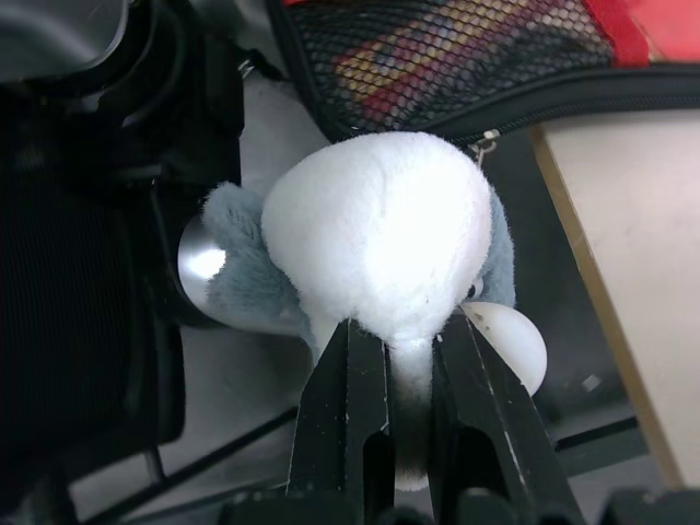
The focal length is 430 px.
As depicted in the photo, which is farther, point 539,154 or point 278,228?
point 539,154

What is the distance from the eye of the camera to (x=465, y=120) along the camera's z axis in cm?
17.8

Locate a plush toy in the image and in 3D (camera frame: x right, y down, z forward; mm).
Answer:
(377, 235), at (6, -5, 75)

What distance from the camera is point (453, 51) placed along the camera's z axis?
0.18m

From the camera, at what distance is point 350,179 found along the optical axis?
7.9cm

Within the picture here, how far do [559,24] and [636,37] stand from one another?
31 mm

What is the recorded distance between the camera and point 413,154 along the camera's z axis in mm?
81

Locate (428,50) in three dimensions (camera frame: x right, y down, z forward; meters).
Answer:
(0.035, -0.089, 0.180)

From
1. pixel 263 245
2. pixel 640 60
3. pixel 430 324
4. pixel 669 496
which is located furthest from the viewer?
pixel 640 60

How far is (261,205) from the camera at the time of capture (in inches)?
4.03

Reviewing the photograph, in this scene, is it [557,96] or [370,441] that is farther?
[557,96]

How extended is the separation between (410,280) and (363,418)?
2.4 centimetres

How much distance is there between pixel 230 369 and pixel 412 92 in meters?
0.79

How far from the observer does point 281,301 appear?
0.322 feet

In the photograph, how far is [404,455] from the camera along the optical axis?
0.08 m

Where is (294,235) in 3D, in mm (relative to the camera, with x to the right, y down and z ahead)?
(-10, -5, 85)

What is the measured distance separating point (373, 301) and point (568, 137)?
0.16 metres

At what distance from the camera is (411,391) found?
7.5 cm
